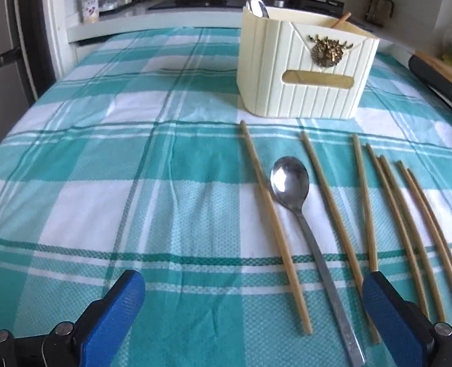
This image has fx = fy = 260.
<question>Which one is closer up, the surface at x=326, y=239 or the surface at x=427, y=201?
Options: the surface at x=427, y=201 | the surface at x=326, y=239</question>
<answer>the surface at x=326, y=239</answer>
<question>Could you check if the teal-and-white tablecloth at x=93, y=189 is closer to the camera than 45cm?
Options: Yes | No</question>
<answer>Yes</answer>
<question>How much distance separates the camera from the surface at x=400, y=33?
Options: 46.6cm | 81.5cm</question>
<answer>81.5cm</answer>
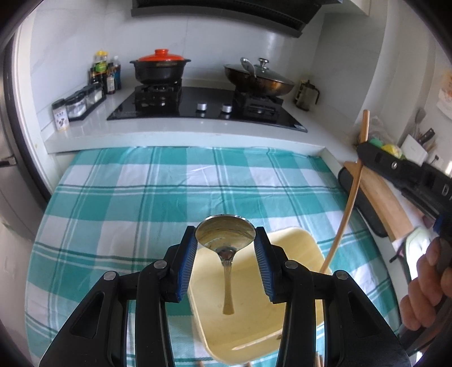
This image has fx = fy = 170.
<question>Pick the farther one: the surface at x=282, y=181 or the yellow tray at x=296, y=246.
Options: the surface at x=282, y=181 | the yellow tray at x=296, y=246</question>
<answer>the surface at x=282, y=181</answer>
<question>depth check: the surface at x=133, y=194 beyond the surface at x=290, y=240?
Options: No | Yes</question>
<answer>Yes</answer>
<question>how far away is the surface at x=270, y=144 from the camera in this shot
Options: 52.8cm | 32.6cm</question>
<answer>52.8cm</answer>
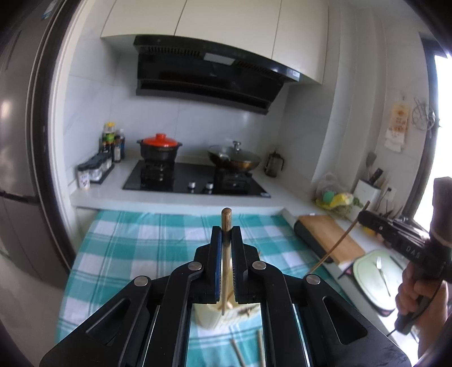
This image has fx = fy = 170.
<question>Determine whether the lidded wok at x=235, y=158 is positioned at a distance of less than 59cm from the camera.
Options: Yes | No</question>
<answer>No</answer>
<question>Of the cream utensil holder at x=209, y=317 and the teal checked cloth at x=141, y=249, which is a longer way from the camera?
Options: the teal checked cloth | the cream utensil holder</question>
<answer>the teal checked cloth</answer>
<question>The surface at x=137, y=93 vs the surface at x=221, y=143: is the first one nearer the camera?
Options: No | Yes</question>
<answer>Yes</answer>
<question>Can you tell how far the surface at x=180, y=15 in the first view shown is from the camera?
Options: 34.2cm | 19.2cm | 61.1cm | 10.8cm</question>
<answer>61.1cm</answer>
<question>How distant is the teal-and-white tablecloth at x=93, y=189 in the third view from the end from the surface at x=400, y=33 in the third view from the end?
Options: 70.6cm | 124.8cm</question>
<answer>124.8cm</answer>
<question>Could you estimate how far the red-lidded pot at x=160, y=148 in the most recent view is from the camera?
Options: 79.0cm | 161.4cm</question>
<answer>79.0cm</answer>
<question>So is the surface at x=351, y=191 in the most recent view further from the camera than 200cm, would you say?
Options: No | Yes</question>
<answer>No</answer>
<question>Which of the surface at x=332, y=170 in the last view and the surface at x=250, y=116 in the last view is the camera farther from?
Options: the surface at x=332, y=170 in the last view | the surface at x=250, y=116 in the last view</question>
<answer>the surface at x=250, y=116 in the last view</answer>
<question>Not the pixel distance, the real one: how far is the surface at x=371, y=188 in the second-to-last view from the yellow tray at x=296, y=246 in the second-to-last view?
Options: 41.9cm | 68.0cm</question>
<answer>41.9cm</answer>
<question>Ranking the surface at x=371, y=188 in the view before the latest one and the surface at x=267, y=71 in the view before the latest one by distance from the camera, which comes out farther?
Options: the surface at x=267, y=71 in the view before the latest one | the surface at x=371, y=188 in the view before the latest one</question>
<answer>the surface at x=267, y=71 in the view before the latest one</answer>
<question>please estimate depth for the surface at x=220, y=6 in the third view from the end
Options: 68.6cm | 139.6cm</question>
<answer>68.6cm</answer>
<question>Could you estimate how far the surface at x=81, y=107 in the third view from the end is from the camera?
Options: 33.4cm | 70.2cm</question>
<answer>33.4cm</answer>
